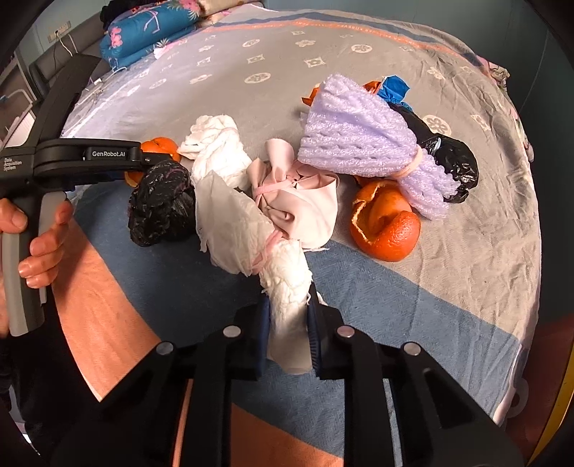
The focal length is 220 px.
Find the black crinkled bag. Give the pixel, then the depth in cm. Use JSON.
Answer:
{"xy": [161, 204], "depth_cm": 12.8}

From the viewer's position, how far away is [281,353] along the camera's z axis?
0.334ft

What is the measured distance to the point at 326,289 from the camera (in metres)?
0.141

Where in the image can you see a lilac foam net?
(358, 136)

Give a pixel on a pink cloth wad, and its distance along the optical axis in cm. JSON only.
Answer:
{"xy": [305, 201], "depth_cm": 12.6}

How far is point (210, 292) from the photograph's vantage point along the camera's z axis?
0.145 meters

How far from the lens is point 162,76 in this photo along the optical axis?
41.0 centimetres

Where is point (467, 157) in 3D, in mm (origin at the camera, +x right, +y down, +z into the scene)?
(163, -69, 142)

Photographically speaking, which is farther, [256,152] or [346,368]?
[256,152]

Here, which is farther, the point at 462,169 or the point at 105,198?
the point at 105,198

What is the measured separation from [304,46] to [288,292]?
0.498 metres

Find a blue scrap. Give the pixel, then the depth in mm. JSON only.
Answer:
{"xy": [395, 86], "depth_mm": 202}

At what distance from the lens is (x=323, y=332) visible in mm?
81

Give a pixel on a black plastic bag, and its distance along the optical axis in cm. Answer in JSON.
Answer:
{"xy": [451, 161], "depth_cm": 14.4}

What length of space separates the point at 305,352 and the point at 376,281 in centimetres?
7.0

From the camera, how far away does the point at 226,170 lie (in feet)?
0.576

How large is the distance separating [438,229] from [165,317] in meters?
0.225

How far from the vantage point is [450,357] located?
10.4cm

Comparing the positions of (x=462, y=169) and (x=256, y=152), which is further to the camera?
(x=256, y=152)

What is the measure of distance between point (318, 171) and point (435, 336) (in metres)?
0.139

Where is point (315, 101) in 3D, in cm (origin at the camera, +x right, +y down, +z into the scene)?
(1.4, -6.8, 10.0)

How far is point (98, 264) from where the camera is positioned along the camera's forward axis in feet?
0.529
